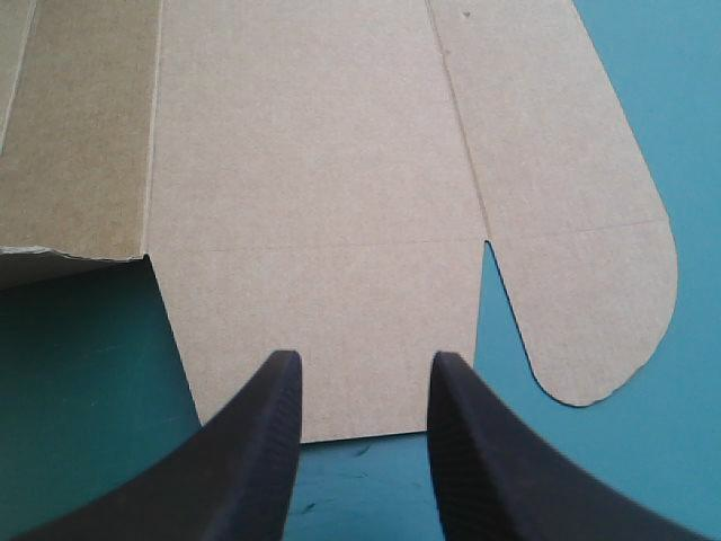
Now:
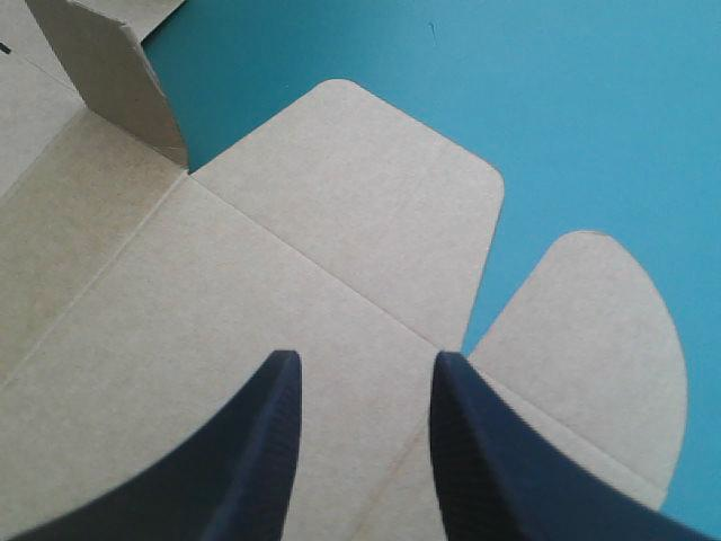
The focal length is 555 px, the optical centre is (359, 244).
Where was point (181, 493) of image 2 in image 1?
on the gripper
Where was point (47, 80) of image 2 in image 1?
out of view
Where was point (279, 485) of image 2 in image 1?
on the gripper
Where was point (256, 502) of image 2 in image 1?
on the gripper
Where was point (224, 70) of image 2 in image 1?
out of view
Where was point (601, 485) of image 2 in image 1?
on the gripper
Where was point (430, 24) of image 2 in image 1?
out of view
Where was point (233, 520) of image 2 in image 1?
on the gripper
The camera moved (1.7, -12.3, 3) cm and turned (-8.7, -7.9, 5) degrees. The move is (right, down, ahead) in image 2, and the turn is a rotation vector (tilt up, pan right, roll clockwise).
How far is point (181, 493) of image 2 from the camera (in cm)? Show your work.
Same point in image 1: it moves with the camera, so can't triangulate
Depth by eye ≈ 6.8 cm
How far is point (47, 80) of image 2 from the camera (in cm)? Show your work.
Same point in image 1: out of view, so can't triangulate
Depth by eye ≈ 37.0 cm
